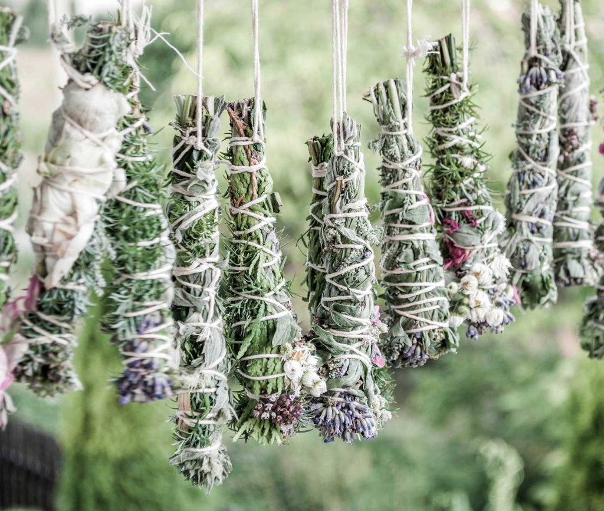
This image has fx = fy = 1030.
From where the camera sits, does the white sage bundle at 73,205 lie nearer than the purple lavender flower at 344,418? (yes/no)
yes

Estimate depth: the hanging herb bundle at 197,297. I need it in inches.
20.6in

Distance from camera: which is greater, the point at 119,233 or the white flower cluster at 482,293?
the white flower cluster at 482,293

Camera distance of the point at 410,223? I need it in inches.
22.5in

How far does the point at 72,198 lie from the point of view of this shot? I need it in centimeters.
46.8cm

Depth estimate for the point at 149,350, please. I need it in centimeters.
48.0cm

